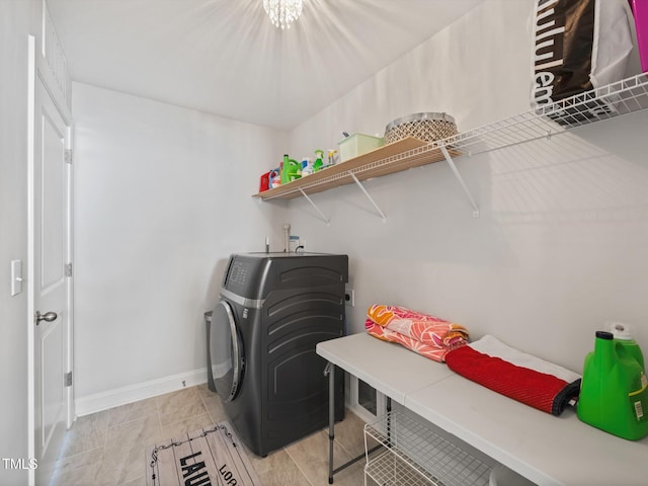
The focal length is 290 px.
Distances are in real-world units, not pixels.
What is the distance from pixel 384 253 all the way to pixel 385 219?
0.77ft

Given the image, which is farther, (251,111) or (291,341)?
(251,111)

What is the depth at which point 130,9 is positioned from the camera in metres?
1.51

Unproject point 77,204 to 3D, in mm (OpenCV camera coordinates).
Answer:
(-1868, -295, 2197)

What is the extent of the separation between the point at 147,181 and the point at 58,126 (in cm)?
75

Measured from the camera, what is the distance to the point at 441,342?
1330mm

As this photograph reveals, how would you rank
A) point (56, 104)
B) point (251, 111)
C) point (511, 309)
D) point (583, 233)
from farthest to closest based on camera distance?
1. point (251, 111)
2. point (56, 104)
3. point (511, 309)
4. point (583, 233)

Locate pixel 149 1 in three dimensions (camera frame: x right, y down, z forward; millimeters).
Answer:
(-879, -1216, 1460)

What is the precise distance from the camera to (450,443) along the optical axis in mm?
1520

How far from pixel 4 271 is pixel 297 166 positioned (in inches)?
71.6

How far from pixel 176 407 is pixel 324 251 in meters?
1.72

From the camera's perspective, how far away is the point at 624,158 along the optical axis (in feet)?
3.36

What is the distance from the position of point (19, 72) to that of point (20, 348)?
1.06 metres

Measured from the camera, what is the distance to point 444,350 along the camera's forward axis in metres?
1.32

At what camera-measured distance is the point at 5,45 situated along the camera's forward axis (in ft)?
3.22

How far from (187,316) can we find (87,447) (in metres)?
1.05

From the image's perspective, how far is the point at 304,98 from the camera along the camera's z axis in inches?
96.3

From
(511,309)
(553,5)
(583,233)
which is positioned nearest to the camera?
(553,5)

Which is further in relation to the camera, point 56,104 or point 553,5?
point 56,104

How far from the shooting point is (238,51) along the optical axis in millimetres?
1842

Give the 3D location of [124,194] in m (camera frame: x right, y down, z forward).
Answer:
(-1.64, -0.40, 2.38)

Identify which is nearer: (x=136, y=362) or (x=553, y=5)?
(x=553, y=5)

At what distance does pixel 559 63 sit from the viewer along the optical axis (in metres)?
0.88
